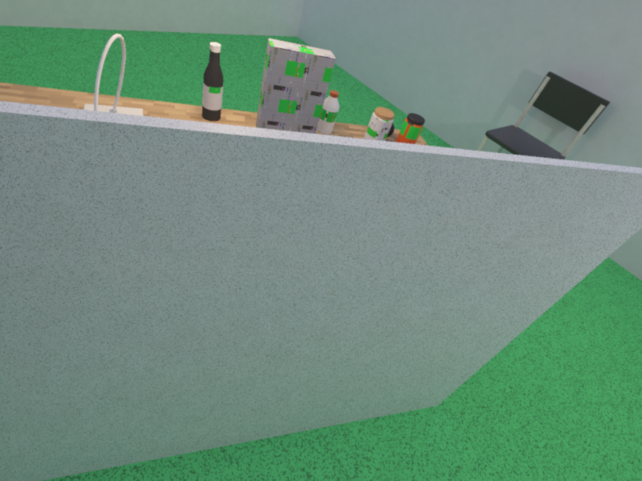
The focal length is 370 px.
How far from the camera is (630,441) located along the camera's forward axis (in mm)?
1599

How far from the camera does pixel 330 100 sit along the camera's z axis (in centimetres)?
129.6

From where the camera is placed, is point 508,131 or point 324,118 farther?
point 508,131

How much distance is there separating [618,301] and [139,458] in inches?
104.53

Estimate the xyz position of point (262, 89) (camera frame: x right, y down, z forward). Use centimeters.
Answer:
(-18.6, -47.8, 117.9)

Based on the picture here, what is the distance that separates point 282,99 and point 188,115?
1.040ft

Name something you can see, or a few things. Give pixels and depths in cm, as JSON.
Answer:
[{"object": "bottle", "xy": [328, 113], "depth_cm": 131.4}, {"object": "jar", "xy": [379, 124], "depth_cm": 130.5}, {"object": "box", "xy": [294, 86], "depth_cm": 115.5}]

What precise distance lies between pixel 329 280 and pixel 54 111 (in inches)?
18.18

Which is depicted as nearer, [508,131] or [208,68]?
[208,68]

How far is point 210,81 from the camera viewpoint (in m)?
1.138

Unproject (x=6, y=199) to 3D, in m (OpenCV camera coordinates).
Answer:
(-0.347, -0.045, 0.411)

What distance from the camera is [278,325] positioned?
74.6cm

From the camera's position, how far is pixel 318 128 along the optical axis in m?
1.367

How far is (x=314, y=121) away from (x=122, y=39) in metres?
0.614

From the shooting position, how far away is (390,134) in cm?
143.8

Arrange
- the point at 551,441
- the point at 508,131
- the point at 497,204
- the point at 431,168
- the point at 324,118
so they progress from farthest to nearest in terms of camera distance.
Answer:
the point at 508,131, the point at 551,441, the point at 324,118, the point at 497,204, the point at 431,168

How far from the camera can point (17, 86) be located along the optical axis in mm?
1091

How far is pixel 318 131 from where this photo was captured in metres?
1.368
